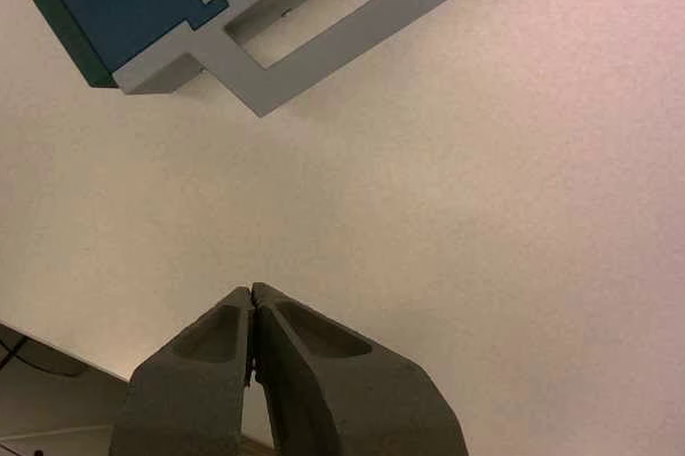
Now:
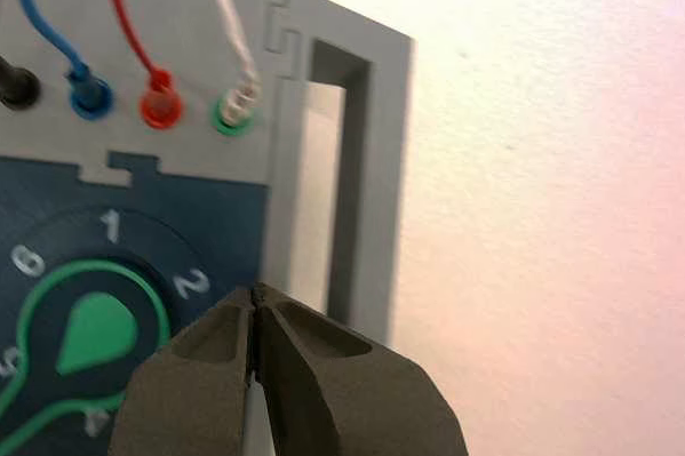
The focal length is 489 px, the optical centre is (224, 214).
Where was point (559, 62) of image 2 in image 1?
out of view
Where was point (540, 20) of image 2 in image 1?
out of view
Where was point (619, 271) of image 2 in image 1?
out of view
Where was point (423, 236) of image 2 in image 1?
out of view
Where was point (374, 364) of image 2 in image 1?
on the gripper
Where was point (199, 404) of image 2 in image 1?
on the gripper
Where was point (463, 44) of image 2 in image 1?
out of view
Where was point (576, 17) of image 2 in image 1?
out of view
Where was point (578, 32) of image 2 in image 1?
out of view
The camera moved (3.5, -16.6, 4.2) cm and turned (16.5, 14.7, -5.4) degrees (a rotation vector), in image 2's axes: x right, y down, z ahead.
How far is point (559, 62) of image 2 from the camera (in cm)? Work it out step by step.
Same point in image 1: out of view, so can't triangulate
Estimated depth ≈ 27.0 cm
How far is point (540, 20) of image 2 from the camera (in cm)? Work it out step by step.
Same point in image 1: out of view, so can't triangulate
Estimated depth ≈ 27.0 cm
